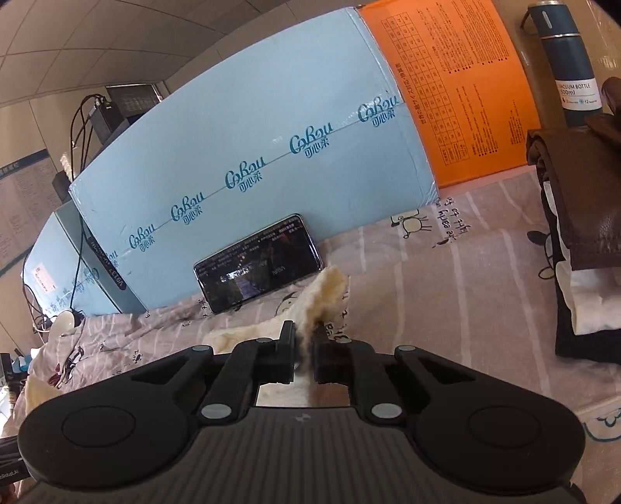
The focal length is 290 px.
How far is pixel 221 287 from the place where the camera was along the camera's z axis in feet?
1.197

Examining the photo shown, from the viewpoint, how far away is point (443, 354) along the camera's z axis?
6.16 inches

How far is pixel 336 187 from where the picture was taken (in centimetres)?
33.3

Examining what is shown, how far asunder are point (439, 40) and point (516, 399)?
0.406 meters

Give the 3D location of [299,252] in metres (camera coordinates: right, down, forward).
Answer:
(-0.001, -0.006, 0.342)

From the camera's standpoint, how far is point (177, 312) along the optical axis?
0.383 metres

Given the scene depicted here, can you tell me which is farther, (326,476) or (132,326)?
(132,326)

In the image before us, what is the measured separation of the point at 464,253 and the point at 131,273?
1.406 feet

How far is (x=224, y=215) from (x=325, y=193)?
0.126 m

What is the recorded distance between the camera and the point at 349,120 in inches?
11.78

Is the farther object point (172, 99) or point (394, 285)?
point (172, 99)

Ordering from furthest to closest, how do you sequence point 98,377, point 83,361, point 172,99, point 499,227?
point 83,361 > point 98,377 > point 172,99 > point 499,227

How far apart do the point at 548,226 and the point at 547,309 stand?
0.089m

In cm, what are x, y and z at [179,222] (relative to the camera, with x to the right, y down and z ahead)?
(-15.8, -4.6, 35.2)

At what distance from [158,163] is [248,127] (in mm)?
125

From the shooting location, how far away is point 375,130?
0.994 feet

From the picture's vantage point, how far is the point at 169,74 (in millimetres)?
3384

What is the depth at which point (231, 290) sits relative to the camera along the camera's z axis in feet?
1.185

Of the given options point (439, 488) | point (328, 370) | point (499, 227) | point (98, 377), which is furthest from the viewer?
point (98, 377)

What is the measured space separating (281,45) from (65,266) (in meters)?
0.537

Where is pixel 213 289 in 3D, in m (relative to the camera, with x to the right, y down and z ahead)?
(-0.114, 0.042, 0.367)

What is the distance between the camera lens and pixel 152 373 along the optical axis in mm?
74

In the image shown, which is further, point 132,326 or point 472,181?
point 132,326
